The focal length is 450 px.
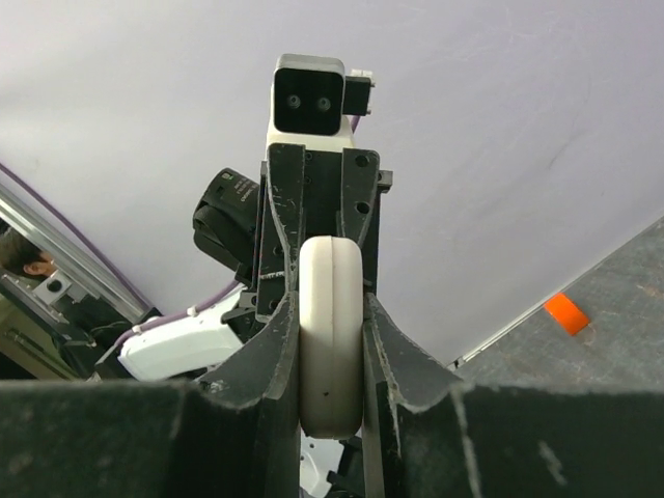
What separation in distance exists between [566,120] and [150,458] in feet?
2.494

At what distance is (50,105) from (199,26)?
27.7 cm

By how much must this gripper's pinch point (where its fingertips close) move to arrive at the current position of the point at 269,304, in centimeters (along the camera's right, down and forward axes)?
(-3.6, 1.4, 10.0)

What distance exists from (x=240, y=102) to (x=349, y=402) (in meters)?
0.652

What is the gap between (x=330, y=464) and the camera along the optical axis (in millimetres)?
516

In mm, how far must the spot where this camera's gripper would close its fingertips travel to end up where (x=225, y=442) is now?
100

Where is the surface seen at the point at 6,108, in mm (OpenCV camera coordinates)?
(-520, -225, 719)

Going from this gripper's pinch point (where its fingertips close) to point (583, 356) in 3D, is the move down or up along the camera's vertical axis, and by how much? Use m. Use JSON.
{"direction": "down", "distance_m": 0.121}

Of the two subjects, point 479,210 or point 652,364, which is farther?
point 479,210

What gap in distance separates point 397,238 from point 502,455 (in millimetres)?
728

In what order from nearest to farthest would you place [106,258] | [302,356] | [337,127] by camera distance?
[302,356] → [337,127] → [106,258]

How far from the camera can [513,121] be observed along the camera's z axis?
2.210 ft

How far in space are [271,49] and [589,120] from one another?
19.20 inches

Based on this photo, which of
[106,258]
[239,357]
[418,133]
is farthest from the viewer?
[106,258]

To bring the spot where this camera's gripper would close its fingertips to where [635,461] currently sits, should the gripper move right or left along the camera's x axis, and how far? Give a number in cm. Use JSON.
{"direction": "right", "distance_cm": 2.0}

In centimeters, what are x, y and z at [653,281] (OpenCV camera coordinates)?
(41.5, 4.2, 56.7)

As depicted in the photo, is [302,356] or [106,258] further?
[106,258]

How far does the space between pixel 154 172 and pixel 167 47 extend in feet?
0.642

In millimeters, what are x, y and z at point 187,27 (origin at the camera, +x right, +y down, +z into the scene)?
(-211, -324, 656)

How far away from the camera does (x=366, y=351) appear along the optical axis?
10.6 cm

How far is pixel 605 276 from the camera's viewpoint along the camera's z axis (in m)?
0.638

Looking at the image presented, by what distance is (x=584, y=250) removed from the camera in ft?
2.434

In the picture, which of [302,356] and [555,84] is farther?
[555,84]

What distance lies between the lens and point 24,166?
75.4 centimetres

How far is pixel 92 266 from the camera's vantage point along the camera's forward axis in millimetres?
801

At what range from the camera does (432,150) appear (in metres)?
0.698

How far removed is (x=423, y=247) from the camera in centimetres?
75.9
